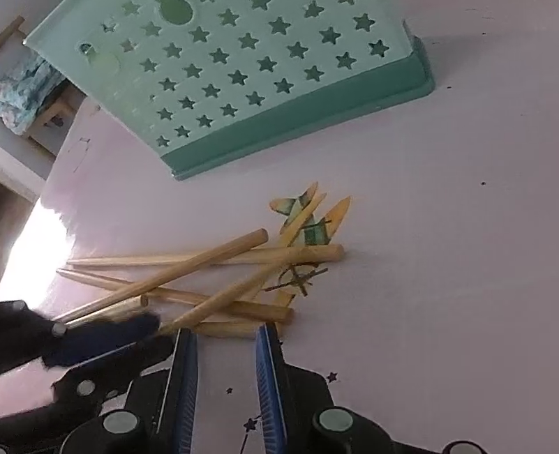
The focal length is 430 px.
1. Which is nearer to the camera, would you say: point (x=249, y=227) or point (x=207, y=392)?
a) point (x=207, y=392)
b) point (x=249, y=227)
a
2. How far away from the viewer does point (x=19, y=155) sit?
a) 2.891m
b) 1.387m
b
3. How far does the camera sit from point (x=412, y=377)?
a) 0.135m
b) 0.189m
a
